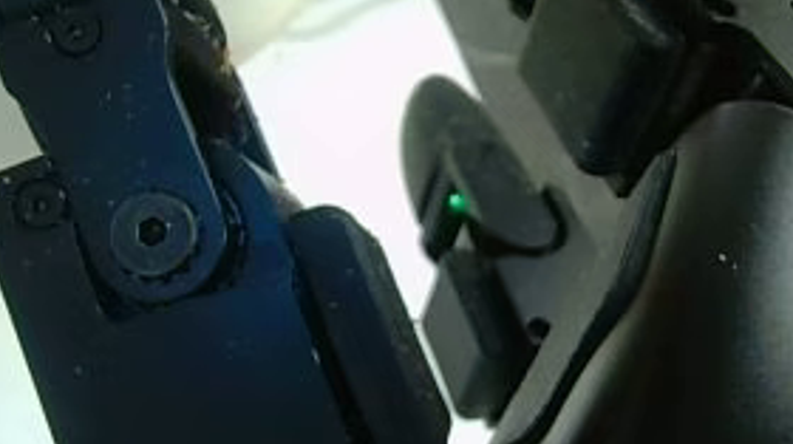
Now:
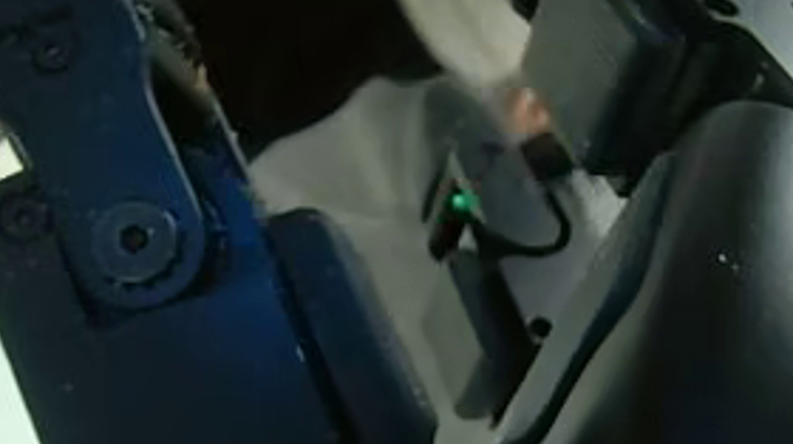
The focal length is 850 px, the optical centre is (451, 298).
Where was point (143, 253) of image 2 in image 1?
on the gripper
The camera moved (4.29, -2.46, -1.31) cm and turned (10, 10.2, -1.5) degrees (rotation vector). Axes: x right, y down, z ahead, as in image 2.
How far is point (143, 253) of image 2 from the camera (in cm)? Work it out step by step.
In image 1: it moves with the camera, so can't triangulate
Estimated depth ≈ 6.9 cm
